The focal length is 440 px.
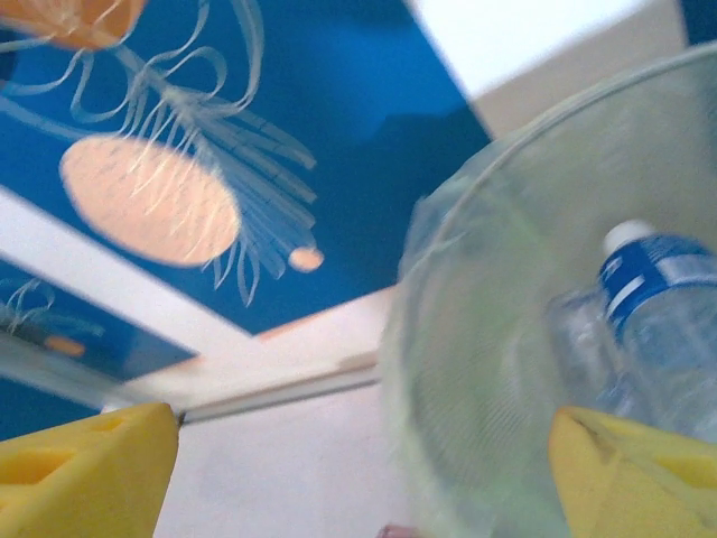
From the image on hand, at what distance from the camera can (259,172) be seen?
14.96 inches

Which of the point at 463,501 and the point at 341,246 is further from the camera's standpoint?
the point at 341,246

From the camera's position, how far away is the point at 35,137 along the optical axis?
14.63 inches

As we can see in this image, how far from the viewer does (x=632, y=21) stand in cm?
25.8

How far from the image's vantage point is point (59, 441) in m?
0.073

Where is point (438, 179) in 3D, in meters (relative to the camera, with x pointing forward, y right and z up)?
(0.367, 0.068, 0.074)

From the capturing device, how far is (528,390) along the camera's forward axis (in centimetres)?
29.7

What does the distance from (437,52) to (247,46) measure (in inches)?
4.97

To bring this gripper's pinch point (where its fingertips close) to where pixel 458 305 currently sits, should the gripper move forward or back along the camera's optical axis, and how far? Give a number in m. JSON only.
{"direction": "forward", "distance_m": 0.161}

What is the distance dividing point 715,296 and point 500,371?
0.398ft

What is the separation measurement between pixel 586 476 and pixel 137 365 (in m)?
0.797

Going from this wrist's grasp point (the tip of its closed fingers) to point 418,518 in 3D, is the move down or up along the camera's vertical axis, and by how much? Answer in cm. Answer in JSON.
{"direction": "down", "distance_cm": 6.7}

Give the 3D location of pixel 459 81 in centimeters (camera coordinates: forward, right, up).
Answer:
(29.7, 7.0, 12.7)

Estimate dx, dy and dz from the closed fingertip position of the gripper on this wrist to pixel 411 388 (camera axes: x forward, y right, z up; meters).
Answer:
(0.114, 0.025, -0.023)

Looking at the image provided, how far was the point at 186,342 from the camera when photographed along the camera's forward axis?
655mm

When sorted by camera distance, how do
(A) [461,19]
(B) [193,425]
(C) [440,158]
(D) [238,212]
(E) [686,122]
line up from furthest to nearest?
1. (B) [193,425]
2. (D) [238,212]
3. (C) [440,158]
4. (A) [461,19]
5. (E) [686,122]

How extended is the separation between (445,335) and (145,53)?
0.278 m

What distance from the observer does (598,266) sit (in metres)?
0.310

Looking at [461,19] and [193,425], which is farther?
[193,425]

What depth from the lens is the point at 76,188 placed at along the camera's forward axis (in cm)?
41.7

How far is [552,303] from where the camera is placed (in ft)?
1.020

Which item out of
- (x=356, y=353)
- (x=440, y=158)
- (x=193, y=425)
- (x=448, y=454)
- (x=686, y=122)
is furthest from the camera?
(x=193, y=425)

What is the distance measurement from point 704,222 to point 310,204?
29.4cm

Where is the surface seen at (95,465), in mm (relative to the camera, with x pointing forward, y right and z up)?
(67, -40, -30)

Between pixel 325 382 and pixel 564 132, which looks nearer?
pixel 564 132

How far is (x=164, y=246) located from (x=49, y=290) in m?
0.225

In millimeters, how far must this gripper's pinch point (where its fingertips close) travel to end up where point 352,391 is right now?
546
